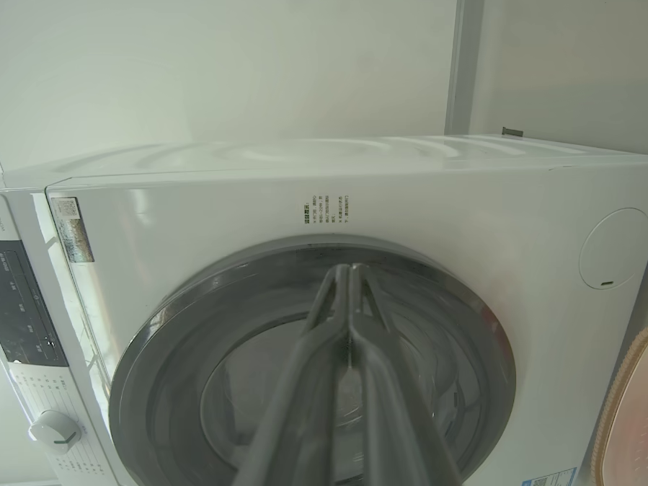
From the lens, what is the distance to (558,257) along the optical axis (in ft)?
1.362

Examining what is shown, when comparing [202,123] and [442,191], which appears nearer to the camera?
[442,191]

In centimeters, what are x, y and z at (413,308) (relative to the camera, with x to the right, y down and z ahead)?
(10.1, 7.5, 39.1)

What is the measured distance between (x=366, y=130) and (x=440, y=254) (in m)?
0.677

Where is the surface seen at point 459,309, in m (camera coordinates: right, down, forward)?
(0.152, 0.075, 0.380)

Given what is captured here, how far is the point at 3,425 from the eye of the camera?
3.648 feet

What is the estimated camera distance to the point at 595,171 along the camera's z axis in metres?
0.385

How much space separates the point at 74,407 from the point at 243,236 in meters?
0.327

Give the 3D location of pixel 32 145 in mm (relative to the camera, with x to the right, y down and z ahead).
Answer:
(-726, -243, 964)

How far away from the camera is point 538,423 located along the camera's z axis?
19.53 inches

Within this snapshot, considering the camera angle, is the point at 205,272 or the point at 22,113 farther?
the point at 22,113

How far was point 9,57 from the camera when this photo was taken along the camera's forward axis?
0.896 m

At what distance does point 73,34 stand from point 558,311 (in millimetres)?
1151

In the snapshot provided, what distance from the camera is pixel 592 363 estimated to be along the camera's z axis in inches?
18.44

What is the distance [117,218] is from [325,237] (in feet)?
0.681

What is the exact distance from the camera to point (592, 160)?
411 mm

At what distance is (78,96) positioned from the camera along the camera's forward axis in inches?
36.78

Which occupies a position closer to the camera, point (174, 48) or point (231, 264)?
point (231, 264)

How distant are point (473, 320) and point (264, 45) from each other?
840 millimetres

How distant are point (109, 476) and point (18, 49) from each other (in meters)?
0.957

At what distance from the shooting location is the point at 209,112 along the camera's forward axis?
3.163 feet
